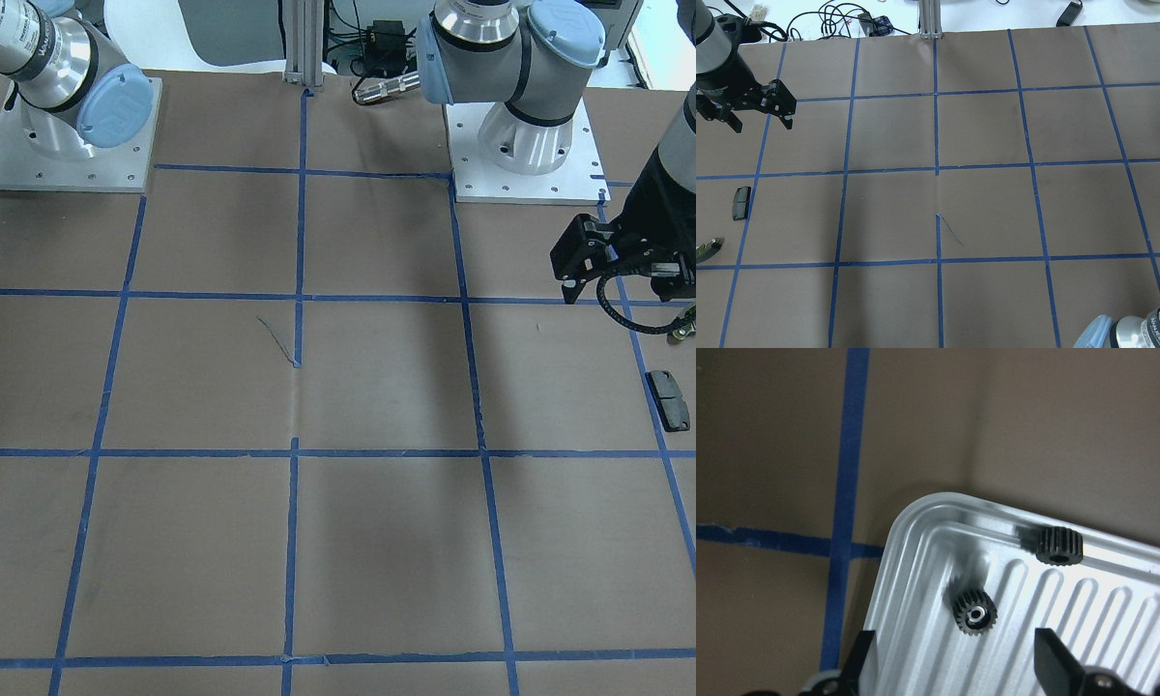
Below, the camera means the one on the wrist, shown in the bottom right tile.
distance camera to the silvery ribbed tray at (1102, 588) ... 18 centimetres.
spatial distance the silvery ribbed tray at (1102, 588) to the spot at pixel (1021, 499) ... 7 centimetres.
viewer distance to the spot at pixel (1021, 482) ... 17 centimetres.
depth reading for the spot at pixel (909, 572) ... 17 centimetres.
